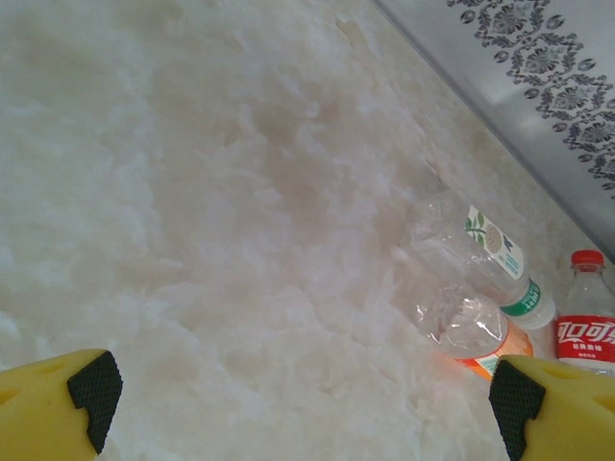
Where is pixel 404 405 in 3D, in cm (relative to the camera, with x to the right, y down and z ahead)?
(8.2, 13.7, 29.9)

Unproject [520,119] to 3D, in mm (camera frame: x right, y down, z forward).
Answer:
(273, -142, 467)

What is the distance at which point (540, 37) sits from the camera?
386 mm

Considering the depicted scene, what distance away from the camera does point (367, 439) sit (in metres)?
0.275

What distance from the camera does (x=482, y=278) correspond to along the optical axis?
30.3cm

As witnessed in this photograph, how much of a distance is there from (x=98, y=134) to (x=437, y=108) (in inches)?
13.12

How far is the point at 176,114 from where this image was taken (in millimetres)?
255

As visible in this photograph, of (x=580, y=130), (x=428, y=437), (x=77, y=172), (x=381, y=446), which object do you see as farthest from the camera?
(x=580, y=130)

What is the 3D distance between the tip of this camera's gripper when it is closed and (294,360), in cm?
17.5

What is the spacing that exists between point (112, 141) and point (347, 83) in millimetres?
211

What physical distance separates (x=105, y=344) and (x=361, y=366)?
0.178 meters

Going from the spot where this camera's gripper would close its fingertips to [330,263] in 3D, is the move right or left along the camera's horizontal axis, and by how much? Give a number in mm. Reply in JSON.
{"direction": "right", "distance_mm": 22}

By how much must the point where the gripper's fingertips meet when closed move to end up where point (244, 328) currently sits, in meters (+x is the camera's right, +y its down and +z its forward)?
(-0.038, 0.028, 0.154)

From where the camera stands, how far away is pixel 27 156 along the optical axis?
0.677 feet

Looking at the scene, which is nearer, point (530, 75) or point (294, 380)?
point (294, 380)

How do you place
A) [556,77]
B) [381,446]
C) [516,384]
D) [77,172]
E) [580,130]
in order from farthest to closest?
[580,130]
[556,77]
[381,446]
[77,172]
[516,384]

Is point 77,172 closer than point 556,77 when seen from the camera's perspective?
Yes

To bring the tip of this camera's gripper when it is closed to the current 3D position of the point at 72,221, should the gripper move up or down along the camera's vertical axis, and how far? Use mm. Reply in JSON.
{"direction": "up", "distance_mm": 41}

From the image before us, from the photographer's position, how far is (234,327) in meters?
0.244

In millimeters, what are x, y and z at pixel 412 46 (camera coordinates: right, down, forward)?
(122, -204, 409)

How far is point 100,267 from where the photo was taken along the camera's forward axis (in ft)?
0.698

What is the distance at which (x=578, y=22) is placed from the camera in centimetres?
36.4

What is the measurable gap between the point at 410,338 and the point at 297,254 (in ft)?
0.412

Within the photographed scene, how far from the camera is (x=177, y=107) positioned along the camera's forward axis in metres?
0.257

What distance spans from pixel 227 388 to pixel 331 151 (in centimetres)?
19.8

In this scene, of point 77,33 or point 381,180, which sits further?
point 381,180

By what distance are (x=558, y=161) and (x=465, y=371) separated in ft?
1.070
